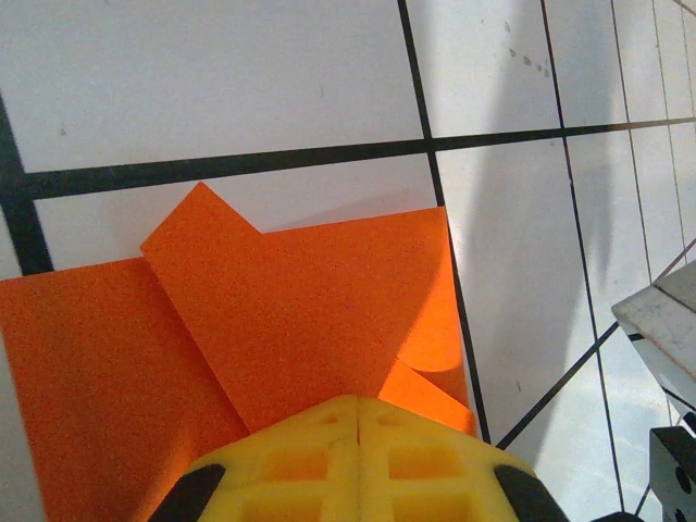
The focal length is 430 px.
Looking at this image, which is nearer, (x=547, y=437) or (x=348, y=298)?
(x=348, y=298)

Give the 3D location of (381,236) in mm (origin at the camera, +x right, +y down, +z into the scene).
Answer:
(9, -7, 107)

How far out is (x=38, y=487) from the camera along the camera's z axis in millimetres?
61

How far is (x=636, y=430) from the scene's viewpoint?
0.232 meters

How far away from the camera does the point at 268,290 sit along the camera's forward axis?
0.277 feet

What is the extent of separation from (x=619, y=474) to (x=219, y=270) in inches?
9.17

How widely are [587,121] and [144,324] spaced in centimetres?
22.2

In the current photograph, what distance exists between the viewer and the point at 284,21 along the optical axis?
9.4cm

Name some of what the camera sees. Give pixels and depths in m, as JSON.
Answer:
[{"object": "folded paper", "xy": [317, 310], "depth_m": 0.091}]

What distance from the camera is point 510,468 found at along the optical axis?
0.064 metres

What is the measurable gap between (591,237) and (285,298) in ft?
0.576

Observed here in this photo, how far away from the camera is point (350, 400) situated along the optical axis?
8.8 cm

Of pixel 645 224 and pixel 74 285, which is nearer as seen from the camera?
pixel 74 285

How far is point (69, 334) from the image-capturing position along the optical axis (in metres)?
0.064

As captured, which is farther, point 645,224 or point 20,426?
point 645,224

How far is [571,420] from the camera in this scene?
179mm

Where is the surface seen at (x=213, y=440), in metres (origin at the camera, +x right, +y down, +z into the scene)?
(-0.024, 0.032, 0.078)

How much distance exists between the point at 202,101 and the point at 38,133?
2.8 centimetres
